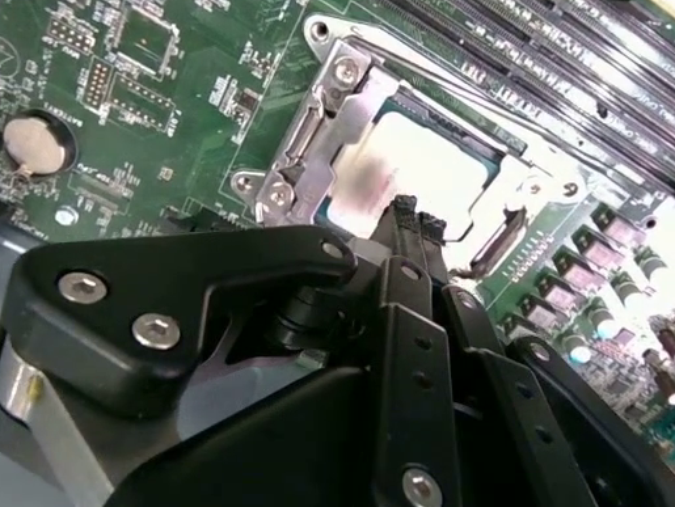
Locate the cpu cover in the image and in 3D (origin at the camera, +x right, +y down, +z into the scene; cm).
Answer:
(321,104), at (-0.5, -4.5, 16.1)

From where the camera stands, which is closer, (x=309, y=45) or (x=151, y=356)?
(x=151, y=356)

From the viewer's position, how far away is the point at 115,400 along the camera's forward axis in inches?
2.73

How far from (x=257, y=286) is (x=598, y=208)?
130 mm

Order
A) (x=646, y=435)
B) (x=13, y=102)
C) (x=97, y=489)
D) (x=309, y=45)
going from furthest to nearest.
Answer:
(x=646, y=435) → (x=13, y=102) → (x=309, y=45) → (x=97, y=489)

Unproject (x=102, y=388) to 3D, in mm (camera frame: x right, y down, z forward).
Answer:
(-31, 18, 69)

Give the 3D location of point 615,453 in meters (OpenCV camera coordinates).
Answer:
(0.052, 0.037, 0.092)

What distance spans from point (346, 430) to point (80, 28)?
0.152 meters

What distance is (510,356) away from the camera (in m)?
0.115

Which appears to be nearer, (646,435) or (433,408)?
(433,408)

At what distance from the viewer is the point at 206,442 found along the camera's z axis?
0.213 ft

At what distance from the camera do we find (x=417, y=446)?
0.067 meters

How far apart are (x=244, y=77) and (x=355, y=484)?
13.4 centimetres

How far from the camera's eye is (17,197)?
196 mm

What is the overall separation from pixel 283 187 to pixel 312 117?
26 mm

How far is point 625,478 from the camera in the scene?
0.291 feet

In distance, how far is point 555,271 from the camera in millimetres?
185

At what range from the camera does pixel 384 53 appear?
0.504 ft
